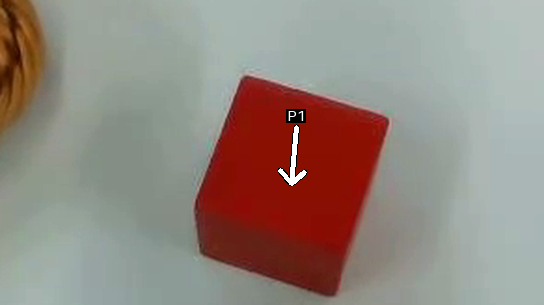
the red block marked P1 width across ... 0.049 meters
